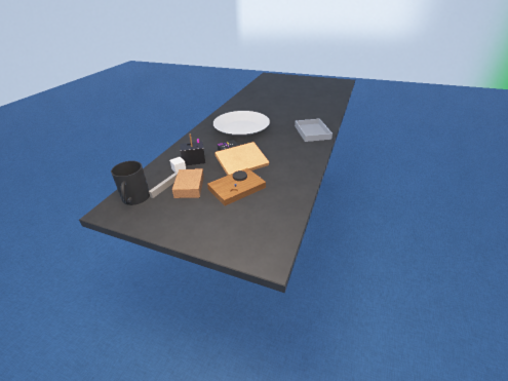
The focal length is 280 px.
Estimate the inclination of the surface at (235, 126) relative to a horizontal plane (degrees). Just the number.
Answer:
1
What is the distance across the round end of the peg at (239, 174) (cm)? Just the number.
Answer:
4.8
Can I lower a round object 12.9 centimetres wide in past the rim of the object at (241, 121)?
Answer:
yes
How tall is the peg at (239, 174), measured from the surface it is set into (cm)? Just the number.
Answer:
1.0
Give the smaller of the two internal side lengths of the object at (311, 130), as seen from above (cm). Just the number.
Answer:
10.4
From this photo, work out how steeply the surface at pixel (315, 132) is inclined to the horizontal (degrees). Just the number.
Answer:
7
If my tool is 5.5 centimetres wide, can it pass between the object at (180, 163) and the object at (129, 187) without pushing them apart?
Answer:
yes
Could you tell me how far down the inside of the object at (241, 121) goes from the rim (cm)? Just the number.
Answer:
2.9
